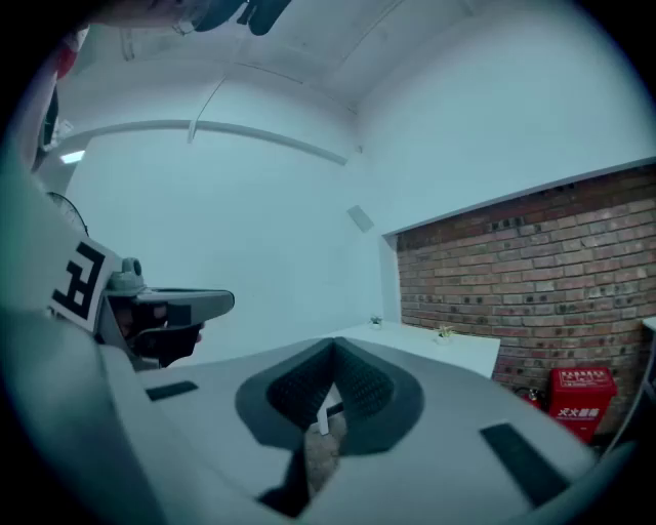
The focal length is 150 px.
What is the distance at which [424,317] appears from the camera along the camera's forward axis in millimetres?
976

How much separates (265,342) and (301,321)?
244mm

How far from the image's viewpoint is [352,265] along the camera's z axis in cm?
116.8

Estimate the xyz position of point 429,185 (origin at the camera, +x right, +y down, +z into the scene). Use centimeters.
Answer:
(60.1, -48.2, 80.8)

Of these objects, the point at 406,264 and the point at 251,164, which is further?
the point at 406,264

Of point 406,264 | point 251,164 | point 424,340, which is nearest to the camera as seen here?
point 424,340

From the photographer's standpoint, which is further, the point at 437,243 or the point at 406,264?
the point at 406,264

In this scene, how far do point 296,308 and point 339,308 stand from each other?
0.31 m

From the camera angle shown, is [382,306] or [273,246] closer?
[273,246]

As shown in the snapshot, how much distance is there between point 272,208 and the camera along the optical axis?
0.91m

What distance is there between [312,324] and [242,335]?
0.41m

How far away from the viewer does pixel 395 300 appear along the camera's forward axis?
45.54 inches

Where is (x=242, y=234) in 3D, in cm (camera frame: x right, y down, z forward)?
(-50.9, -16.3, 79.8)

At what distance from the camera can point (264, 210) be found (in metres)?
0.88

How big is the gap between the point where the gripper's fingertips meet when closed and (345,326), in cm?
104.5

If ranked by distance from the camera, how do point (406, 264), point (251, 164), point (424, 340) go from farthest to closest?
point (406, 264), point (251, 164), point (424, 340)

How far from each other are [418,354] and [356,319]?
61.8 cm

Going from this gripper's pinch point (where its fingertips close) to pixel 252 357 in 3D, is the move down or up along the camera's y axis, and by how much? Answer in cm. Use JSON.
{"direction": "down", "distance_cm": 44.2}

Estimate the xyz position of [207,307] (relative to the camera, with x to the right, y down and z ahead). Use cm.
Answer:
(-11.5, 4.1, 11.8)

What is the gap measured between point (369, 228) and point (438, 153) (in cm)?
71.3

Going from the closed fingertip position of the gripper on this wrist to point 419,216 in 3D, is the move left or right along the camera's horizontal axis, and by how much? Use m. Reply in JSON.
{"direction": "right", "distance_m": 0.559}

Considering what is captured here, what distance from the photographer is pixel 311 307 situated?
951 millimetres

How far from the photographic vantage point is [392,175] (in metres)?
1.04

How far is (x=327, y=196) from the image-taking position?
114.0 cm

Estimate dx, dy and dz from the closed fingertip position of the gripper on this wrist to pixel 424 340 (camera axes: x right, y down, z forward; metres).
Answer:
(0.451, 0.322, 0.531)

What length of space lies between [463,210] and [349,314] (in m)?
0.99

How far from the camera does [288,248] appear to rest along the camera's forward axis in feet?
3.05
